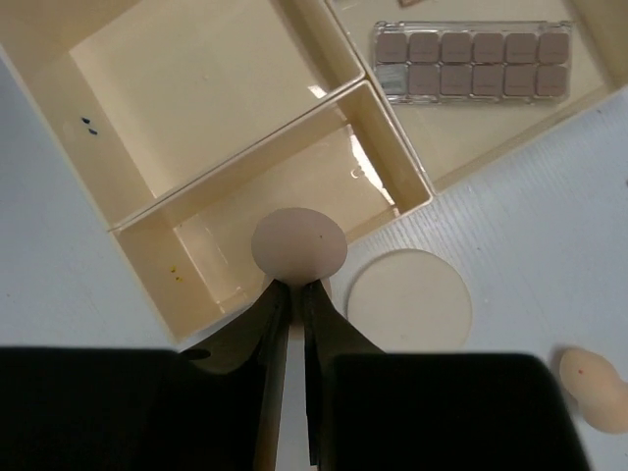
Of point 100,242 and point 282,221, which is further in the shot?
point 100,242

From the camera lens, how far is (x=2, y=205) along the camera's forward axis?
0.955 ft

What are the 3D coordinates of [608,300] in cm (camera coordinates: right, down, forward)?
(21.3, 4.3, 27.4)

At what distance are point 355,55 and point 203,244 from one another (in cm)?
16.6

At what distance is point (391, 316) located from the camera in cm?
27.5

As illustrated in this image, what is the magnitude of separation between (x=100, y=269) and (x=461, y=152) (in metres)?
0.280

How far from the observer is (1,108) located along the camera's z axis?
28.5cm

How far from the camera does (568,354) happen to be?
0.265 meters

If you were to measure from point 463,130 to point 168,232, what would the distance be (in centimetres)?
22.0

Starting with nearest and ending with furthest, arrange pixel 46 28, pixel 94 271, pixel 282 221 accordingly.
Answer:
pixel 282 221, pixel 46 28, pixel 94 271

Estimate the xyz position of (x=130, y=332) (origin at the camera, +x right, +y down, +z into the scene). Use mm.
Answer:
(-141, 70, 294)

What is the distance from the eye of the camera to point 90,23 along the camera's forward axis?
0.264m

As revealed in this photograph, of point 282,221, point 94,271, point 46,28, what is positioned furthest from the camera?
point 94,271

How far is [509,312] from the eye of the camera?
279 mm

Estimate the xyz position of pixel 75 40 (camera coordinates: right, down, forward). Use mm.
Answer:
(-171, -143, 271)

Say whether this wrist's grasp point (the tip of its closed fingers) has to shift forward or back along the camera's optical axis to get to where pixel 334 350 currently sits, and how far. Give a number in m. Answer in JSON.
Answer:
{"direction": "back", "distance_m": 0.071}

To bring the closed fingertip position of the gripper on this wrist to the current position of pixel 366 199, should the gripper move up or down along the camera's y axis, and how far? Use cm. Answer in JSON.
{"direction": "up", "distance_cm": 4.6}

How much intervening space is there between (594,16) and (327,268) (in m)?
0.262

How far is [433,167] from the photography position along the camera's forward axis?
26.9 cm

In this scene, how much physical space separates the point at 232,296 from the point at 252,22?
19.7cm

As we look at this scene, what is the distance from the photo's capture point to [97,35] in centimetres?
27.4

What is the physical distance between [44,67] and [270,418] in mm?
270

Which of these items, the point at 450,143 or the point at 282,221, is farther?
the point at 450,143

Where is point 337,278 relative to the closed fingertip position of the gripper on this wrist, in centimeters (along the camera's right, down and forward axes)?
(2.3, 1.0, 13.3)

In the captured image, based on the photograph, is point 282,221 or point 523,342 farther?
point 523,342

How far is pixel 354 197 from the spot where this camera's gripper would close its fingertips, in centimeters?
13.7

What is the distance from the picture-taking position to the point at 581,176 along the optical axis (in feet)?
0.880
